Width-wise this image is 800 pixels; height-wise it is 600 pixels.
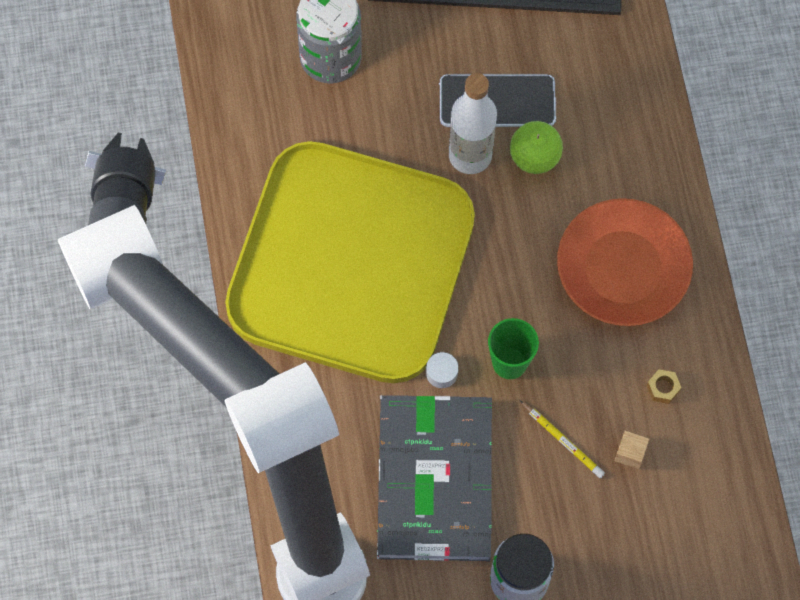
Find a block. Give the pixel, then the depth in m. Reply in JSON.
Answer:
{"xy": [632, 449], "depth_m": 2.923}

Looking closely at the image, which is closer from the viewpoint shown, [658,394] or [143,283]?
[143,283]

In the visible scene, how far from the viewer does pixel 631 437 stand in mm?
2929

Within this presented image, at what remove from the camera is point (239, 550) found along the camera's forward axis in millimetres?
3834

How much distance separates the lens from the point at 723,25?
13.679 ft

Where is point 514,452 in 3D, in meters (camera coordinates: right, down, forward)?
(0.151, 0.201, 2.958)

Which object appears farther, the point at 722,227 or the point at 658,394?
the point at 722,227

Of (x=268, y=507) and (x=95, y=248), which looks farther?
(x=268, y=507)

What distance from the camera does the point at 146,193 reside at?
8.751 feet

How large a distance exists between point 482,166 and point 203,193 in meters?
0.385

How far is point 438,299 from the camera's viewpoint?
3.025 meters

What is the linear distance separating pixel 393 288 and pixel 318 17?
0.378m

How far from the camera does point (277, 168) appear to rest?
10.125 feet

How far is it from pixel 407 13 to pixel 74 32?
1165 mm

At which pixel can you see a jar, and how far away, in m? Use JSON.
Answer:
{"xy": [521, 568], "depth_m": 2.794}

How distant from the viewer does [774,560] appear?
2.913 metres

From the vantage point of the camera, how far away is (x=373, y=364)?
299.4cm

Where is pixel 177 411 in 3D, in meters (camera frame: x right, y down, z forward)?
(-0.389, 0.195, 3.915)

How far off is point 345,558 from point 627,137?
0.746 m
